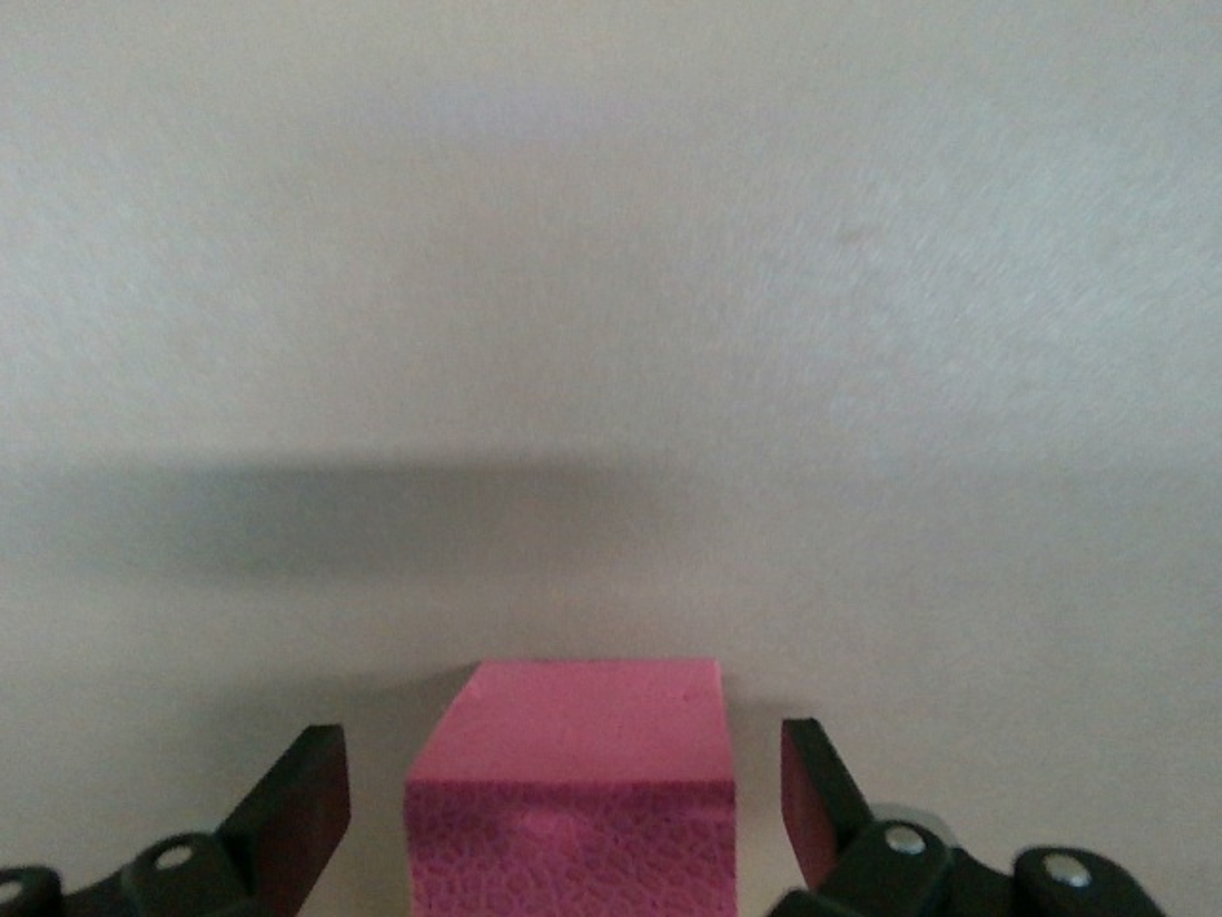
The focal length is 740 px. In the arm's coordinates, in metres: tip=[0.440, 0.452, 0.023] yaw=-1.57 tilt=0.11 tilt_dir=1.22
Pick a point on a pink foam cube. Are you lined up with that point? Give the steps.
Pink foam cube: at (575, 791)
Where the gripper would land: (566, 730)
Error right in the picture: about 0.008 m
Error up in the picture: about 0.006 m (as if seen from straight overhead; perspective puts the point's pixel below the landing spot)
Picture right, in the arm's axes = (cos(yaw), sin(yaw)) = (cos(-1.57), sin(-1.57)) = (0.001, -1.000)
Picture up, in the arm's axes = (-sin(yaw), cos(yaw)) = (1.000, 0.001)
Move = error right * picture right + error up * picture up = 0.008 * (0.001, -1.000) + 0.006 * (1.000, 0.001) = (0.006, -0.008) m
Target = tip + move = (0.440, 0.452) + (0.006, -0.008) = (0.446, 0.444) m
Length of the move = sqrt(0.006^2 + (-0.008)^2) = 0.010 m
Lined up (within 0.02 m)? 0.010 < 0.02, so yes
